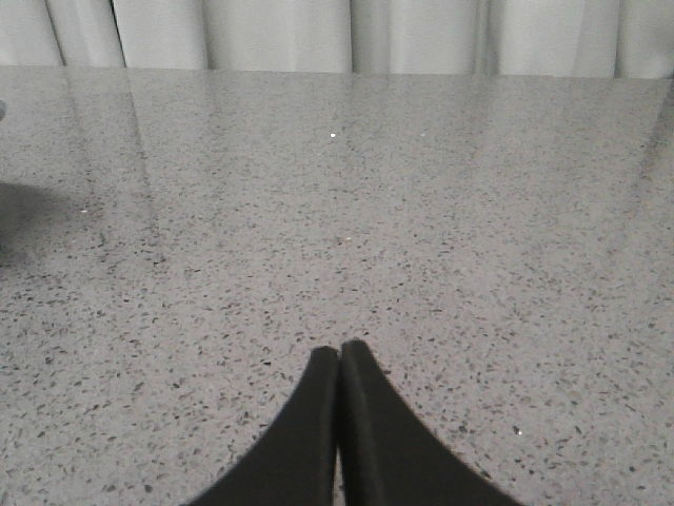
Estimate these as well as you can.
> Guess how far the point at (x=2, y=21) is from the lens.
[A] 0.588m
[B] 0.292m
[C] 0.145m
A
> Estimate the distance between the camera and the point at (x=642, y=353).
[A] 0.382m
[B] 0.203m
B
> Which is further into the scene, the point at (x=419, y=461) or the point at (x=304, y=207)?
[A] the point at (x=304, y=207)
[B] the point at (x=419, y=461)
A
> Q: distance between the point at (x=304, y=207) and the point at (x=209, y=359)?
[A] 0.207m
[B] 0.131m
B
